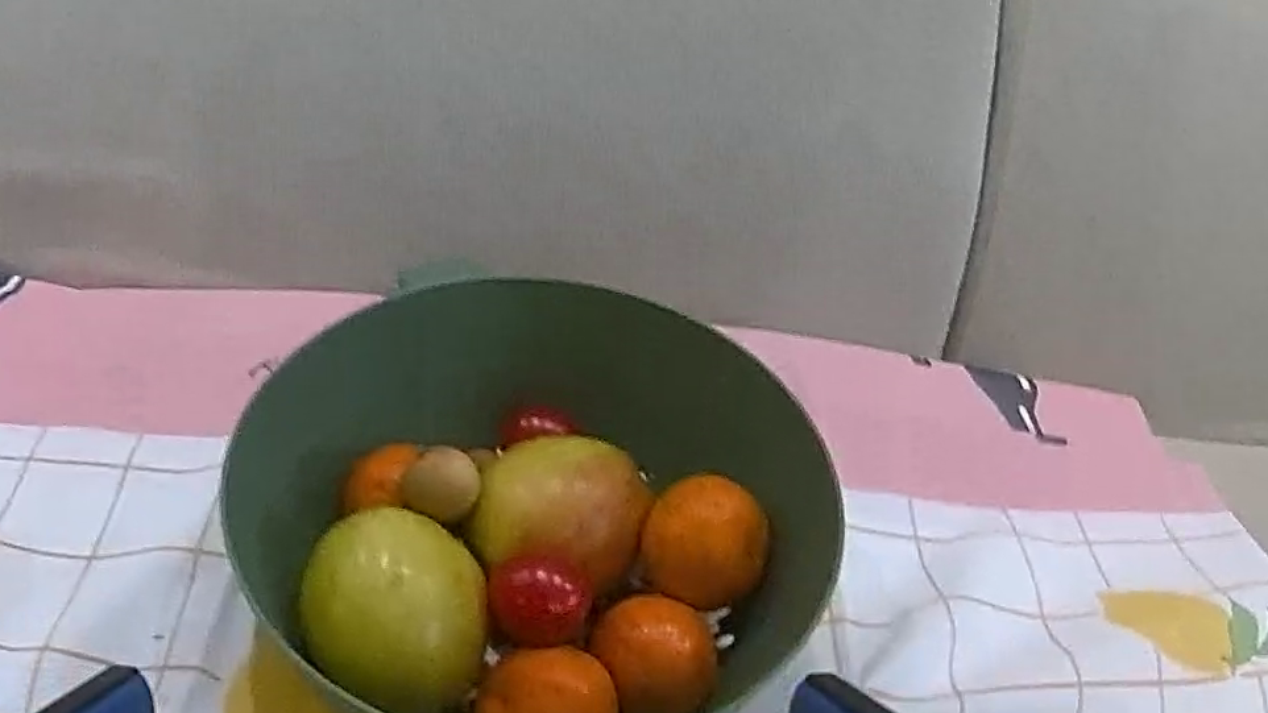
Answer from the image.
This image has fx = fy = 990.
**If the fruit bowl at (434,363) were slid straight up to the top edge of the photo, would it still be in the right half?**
no

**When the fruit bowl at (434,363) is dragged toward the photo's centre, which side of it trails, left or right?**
left

